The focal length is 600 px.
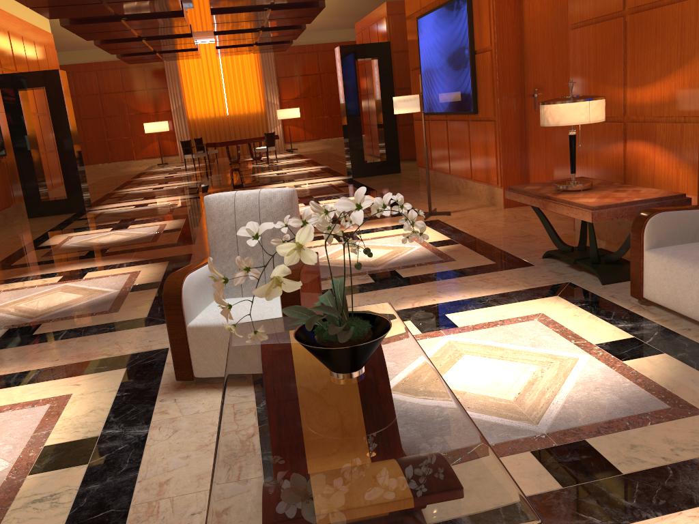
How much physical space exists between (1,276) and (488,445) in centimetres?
626

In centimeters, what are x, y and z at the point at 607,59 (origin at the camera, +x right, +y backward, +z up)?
(208, -487, 144)

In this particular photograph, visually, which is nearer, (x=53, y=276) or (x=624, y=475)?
(x=624, y=475)

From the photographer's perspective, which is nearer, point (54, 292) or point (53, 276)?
point (54, 292)

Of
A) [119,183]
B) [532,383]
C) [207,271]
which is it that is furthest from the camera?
[119,183]

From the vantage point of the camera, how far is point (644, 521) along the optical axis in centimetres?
193

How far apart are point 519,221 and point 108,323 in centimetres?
421

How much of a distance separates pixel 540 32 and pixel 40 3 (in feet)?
23.0

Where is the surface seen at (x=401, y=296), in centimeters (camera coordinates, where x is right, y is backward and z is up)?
(38, -440, -43)

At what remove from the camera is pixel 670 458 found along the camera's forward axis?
2.23m

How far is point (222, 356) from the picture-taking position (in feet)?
10.4

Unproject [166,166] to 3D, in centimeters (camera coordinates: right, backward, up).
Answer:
(-627, -2076, 246)

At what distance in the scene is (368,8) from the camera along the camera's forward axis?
1818 cm

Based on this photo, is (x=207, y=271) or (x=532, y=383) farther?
(x=207, y=271)

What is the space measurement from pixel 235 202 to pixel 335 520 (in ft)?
7.76

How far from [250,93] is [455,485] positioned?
21876mm

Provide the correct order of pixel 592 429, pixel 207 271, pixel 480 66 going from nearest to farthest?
pixel 592 429 < pixel 207 271 < pixel 480 66

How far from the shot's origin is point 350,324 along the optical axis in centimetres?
206

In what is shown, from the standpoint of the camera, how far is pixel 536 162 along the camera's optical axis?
6.99m

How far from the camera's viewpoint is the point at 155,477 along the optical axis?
8.03 feet

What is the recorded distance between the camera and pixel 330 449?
5.32 ft

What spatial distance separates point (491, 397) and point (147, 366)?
6.60ft

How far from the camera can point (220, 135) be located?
22.3m
